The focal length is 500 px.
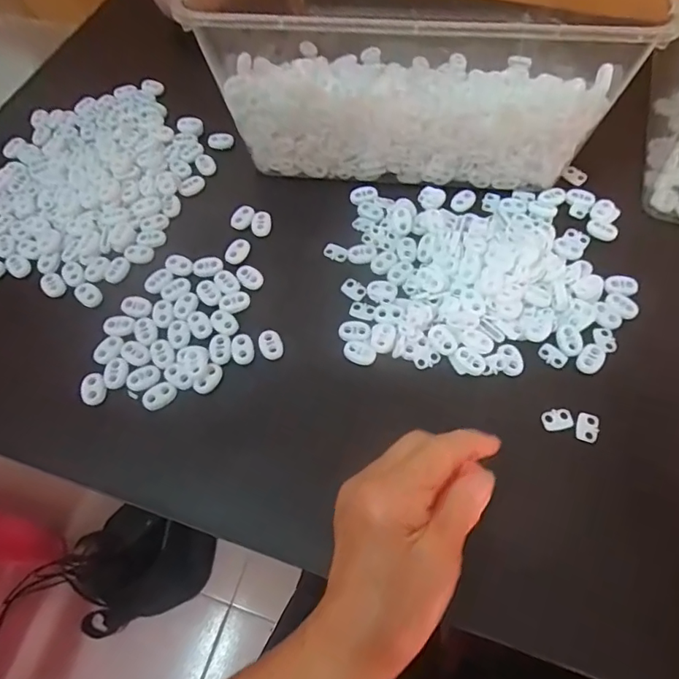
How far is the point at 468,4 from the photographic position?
21.98 inches

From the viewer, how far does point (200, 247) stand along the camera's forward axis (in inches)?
15.40

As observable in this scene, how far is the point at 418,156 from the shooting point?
393 millimetres

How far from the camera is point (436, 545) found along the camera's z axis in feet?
0.742

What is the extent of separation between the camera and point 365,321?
1.176ft

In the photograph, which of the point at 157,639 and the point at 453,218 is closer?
the point at 453,218

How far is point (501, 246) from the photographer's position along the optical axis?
367 mm

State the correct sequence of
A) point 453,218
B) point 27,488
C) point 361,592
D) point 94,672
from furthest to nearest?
point 27,488 > point 94,672 > point 453,218 > point 361,592

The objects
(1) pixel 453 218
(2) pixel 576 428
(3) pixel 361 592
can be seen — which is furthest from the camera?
(1) pixel 453 218

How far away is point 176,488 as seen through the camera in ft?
1.065

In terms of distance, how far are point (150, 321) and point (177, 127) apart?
19.8cm

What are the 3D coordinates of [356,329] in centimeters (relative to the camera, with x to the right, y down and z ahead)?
(1.2, -0.7, 35.4)

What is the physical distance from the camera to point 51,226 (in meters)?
0.401

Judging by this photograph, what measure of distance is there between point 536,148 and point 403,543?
299 millimetres

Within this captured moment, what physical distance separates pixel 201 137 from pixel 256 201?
93mm

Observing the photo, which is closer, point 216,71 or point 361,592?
point 361,592

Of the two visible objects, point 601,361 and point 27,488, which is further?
point 27,488

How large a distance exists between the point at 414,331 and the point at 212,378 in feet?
0.467

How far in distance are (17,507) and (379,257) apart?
4.614ft

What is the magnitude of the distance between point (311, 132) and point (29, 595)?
1.050 metres

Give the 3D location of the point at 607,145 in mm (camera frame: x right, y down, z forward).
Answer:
(226, -163, 421)

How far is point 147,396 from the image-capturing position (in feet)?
1.098

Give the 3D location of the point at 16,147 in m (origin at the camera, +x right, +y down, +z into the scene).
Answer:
(-0.293, -0.175, 0.454)
